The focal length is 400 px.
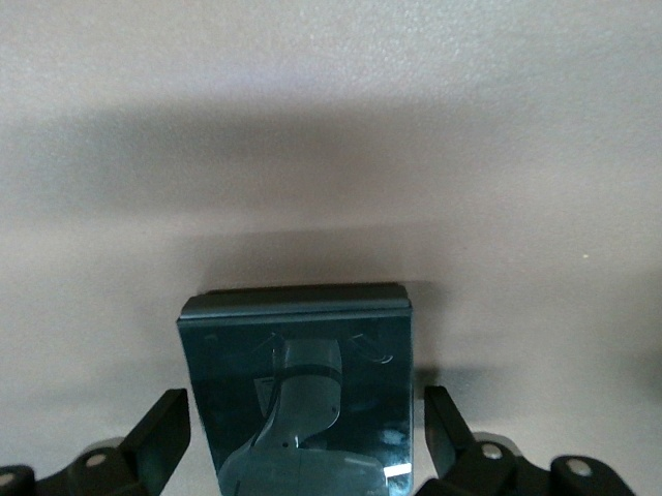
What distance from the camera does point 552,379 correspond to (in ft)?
0.455

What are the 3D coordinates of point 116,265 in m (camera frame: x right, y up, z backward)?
(-0.070, -0.005, -0.128)

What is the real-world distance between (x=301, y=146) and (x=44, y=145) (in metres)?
0.075

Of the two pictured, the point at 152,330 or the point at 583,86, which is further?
the point at 152,330

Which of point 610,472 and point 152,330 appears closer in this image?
point 610,472

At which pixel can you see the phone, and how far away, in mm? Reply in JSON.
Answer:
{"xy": [301, 393], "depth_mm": 123}

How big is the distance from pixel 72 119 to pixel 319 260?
81mm

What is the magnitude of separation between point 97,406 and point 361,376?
10.3cm

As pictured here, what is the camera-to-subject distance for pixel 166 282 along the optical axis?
129 millimetres

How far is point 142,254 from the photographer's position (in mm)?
126

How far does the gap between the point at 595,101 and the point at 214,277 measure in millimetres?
121

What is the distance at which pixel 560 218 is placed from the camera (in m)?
0.118

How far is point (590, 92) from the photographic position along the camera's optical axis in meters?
0.106

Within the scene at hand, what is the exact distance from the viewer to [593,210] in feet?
0.383

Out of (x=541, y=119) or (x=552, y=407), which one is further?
(x=552, y=407)

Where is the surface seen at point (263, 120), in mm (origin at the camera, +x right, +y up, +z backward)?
(-19, 36, -111)

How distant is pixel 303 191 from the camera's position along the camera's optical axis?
11.8 centimetres

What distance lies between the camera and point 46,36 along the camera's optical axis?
0.105m
